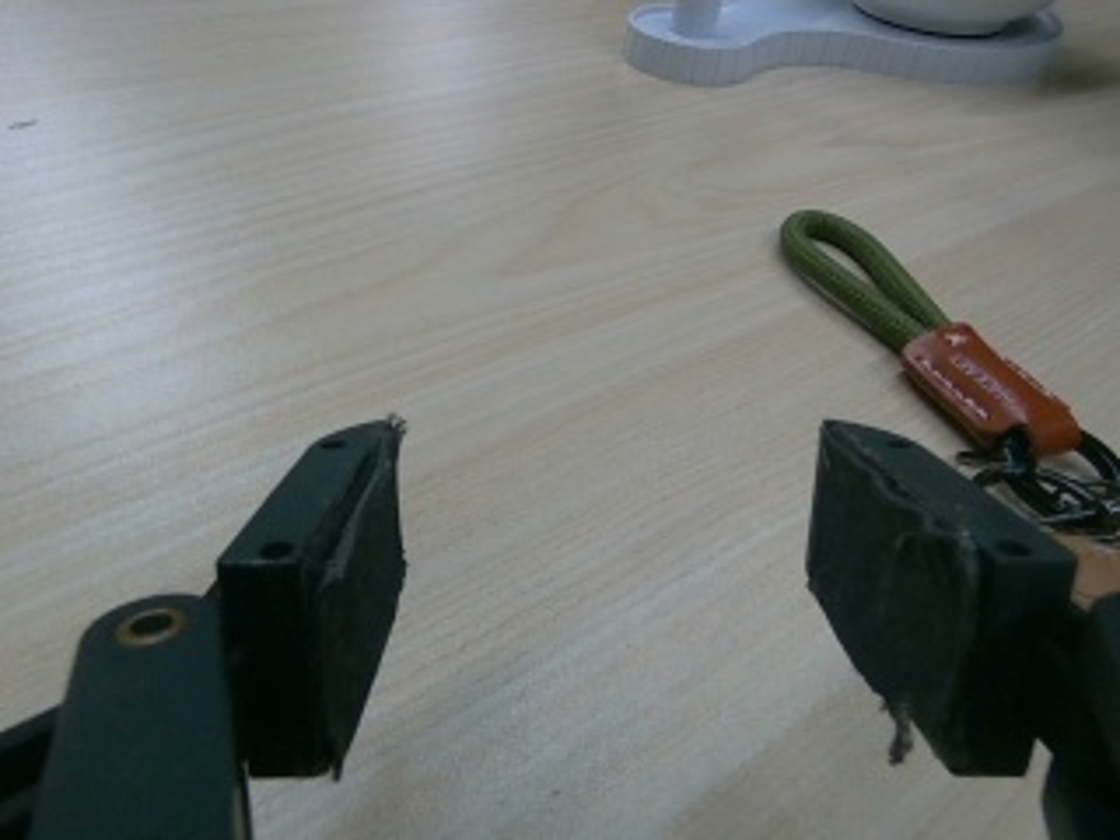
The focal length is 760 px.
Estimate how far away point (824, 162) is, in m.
0.28
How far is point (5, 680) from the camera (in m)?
0.12
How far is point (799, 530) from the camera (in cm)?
15.6
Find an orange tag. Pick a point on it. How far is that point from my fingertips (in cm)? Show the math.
Where the fingertips would meet: pixel (611, 470), depth ~ 11.4 cm
Orange tag: pixel (985, 393), depth ~ 17.5 cm
Forward = object depth - fingertip depth = 17.5 - 11.4 = 6.1 cm
Right of the fingertips ~ 9.2 cm
Down from the fingertips ~ -1.4 cm
Total distance = sqrt(forward**2 + right**2 + down**2) = sqrt(6.1**2 + 9.2**2 + (-1.4)**2) = 11.1 cm
